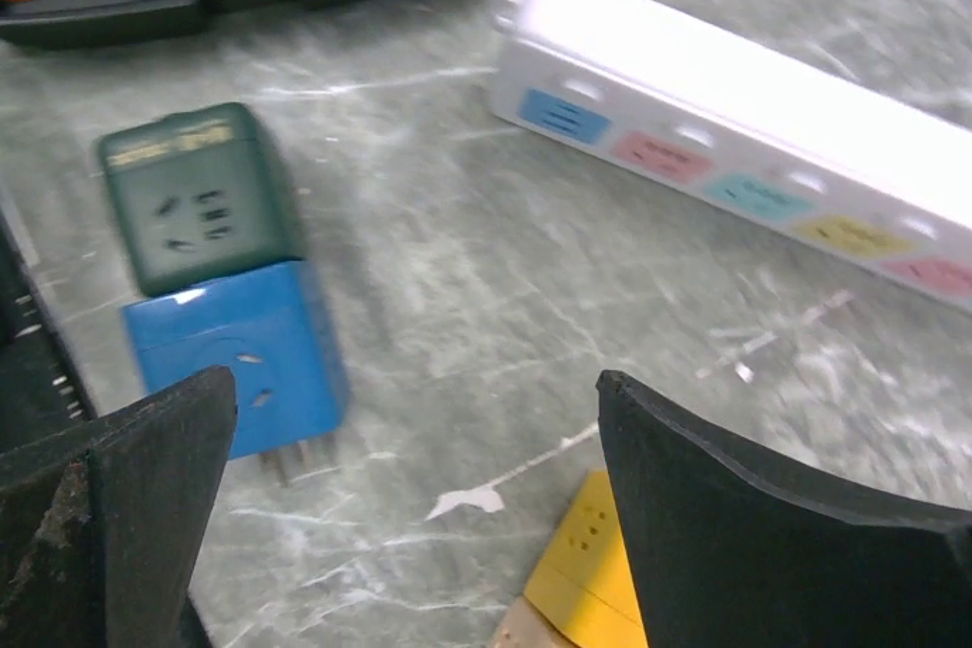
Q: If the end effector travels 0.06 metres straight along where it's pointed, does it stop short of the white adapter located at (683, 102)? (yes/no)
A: yes
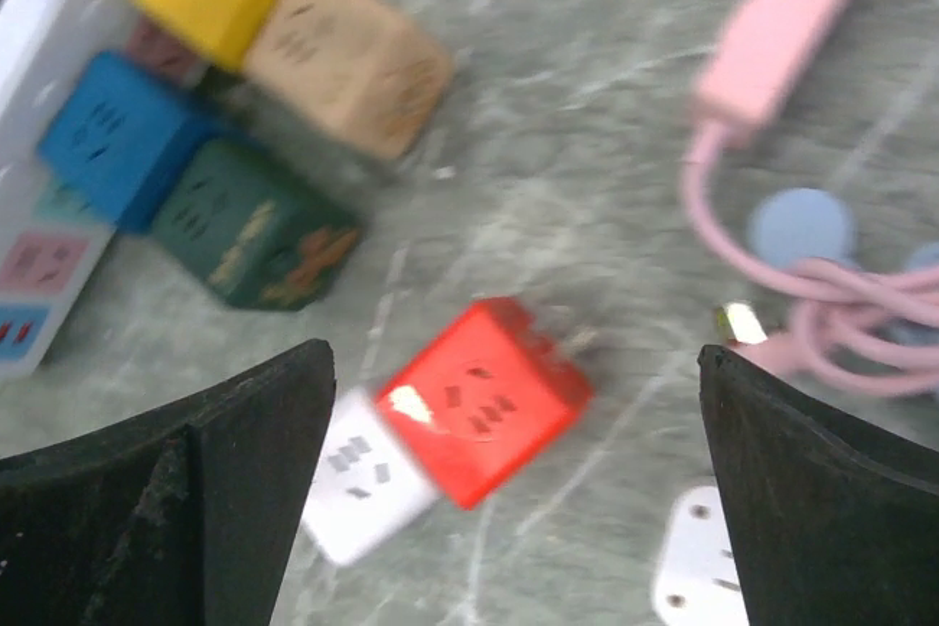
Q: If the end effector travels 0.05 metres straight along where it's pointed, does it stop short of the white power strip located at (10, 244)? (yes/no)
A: yes
